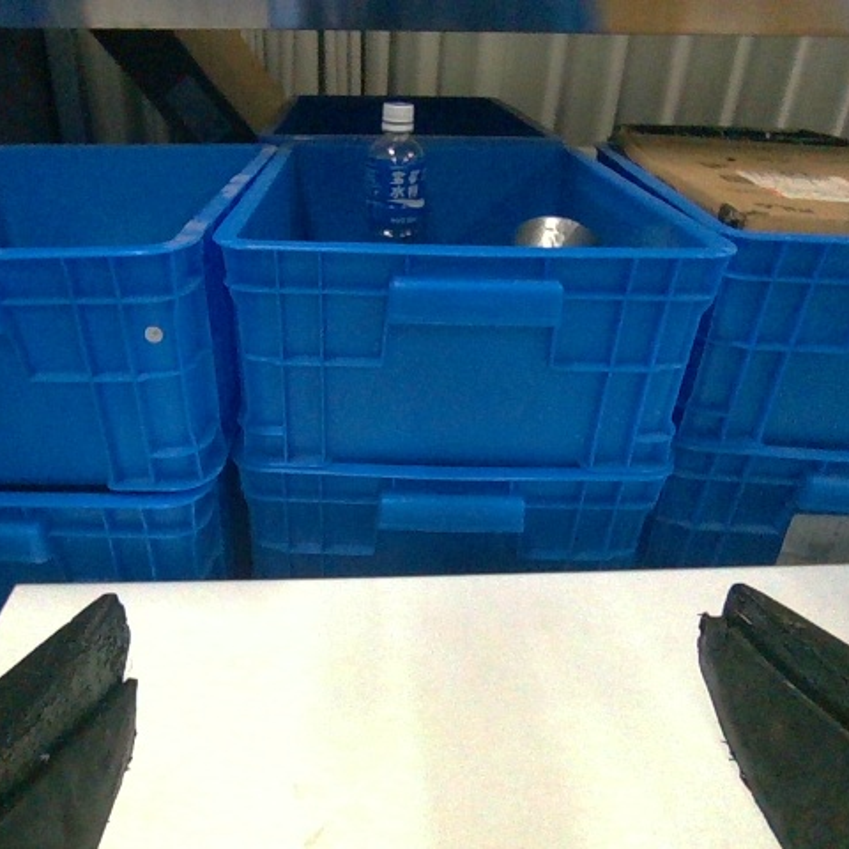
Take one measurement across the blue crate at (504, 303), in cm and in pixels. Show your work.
True size ≈ 29.2 cm
Endpoints: (235, 299), (707, 306)
Apparent size = √((707 - 235)² + (306 - 299)²) = 472 px
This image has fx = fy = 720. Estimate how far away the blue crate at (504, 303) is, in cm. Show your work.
Distance = focal length · true size / apparent size = 720 · 29.2 / 472 = 44.5 cm
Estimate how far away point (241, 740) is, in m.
0.371
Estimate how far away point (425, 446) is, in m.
0.492
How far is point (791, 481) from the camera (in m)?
0.539
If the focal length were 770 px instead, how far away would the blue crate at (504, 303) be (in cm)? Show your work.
Distance = focal length · true size / apparent size = 770 · 29.2 / 472 = 47.6 cm
